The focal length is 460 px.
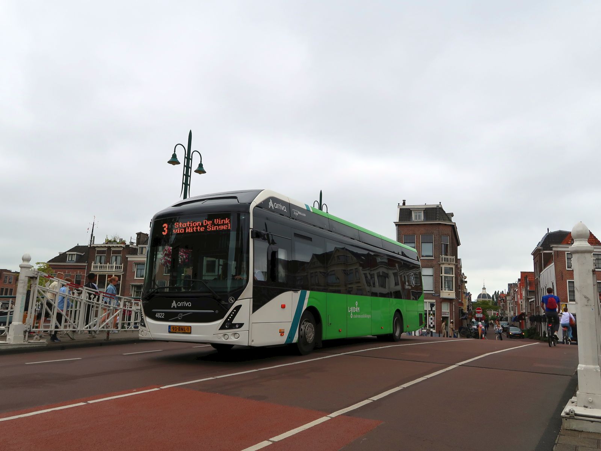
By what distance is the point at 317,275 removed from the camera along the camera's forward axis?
441 inches

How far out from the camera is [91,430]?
4.42 metres

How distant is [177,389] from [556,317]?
493 inches

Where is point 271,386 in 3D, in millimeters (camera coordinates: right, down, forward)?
(-423, 2368, 6793)

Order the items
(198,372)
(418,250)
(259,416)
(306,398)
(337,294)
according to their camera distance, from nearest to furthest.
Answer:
(259,416), (306,398), (198,372), (337,294), (418,250)

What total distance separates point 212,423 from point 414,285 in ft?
47.2

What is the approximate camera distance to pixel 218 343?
9250 millimetres

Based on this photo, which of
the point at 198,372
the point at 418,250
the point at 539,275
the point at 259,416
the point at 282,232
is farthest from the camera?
the point at 539,275

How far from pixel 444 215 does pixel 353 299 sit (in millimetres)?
39445

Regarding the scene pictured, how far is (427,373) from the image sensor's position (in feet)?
27.3

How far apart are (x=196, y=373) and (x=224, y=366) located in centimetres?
101

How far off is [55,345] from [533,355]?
12067 millimetres

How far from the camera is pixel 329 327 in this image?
11555mm

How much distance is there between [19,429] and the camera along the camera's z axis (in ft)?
14.5

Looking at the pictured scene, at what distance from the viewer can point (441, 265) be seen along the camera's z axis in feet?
156

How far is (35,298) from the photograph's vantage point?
1146 centimetres

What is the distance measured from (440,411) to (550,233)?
64692mm

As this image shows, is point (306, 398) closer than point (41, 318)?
Yes

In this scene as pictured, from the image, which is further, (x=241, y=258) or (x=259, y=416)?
(x=241, y=258)

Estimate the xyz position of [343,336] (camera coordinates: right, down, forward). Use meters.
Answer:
(1.16, 2.98, 12.34)

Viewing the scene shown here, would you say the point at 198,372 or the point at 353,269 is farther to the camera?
the point at 353,269

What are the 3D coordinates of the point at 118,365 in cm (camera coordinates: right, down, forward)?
(-344, 264, 872)

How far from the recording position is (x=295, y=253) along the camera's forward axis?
10406 mm
